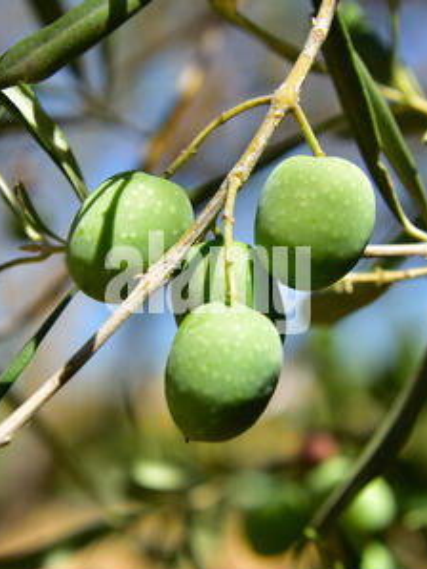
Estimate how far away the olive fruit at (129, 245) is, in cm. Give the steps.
Opposite edges: (172, 181), (75, 286)
Real span ≈ 2.3 cm
Span in pixels = √((172 − 75)² + (286 − 181)²) = 143 px
Focal length ≈ 1550 px
Distance from the camera = focal length × real span ÷ span in pixels = 1550 × 2.3 ÷ 143 = 24.9 cm
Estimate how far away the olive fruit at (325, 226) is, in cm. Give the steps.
Opposite edges: (314, 156), (314, 290)
Real span ≈ 2.2 cm
Span in pixels = 290 − 156 = 134 px
Distance from the camera = focal length × real span ÷ span in pixels = 1550 × 2.2 ÷ 134 = 25.4 cm
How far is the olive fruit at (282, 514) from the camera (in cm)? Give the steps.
Opposite edges: (249, 544), (308, 493)
Real span ≈ 2.1 cm
Span in pixels = √((308 − 249)² + (544 − 493)²) = 78 px
Distance from the camera = focal length × real span ÷ span in pixels = 1550 × 2.1 ÷ 78 = 41.7 cm
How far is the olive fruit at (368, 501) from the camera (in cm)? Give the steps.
Opposite edges: (325, 461), (386, 528)
Real span ≈ 2.3 cm
Span in pixels = √((386 − 325)² + (528 − 461)²) = 91 px
Distance from the camera = focal length × real span ÷ span in pixels = 1550 × 2.3 ÷ 91 = 39.2 cm
